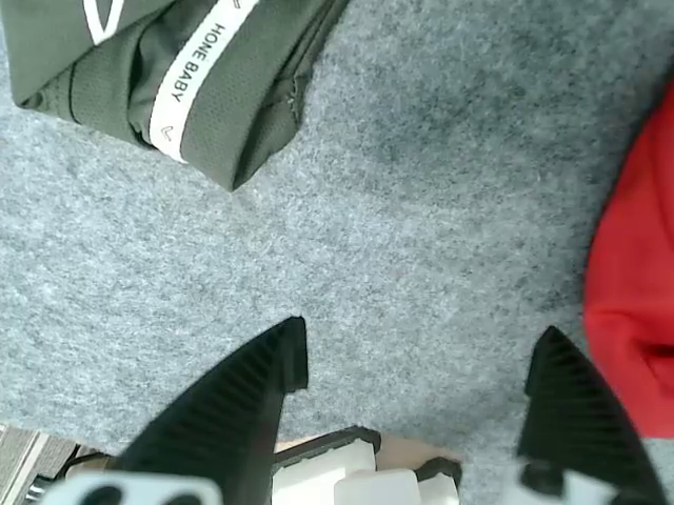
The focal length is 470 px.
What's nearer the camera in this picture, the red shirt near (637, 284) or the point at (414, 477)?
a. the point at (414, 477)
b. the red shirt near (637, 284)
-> b
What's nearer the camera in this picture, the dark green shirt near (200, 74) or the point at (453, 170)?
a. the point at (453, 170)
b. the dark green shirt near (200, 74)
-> b
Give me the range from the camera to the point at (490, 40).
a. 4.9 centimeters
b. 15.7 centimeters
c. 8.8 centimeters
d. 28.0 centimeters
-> b
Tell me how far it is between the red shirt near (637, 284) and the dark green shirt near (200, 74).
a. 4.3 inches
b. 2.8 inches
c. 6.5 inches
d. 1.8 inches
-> c
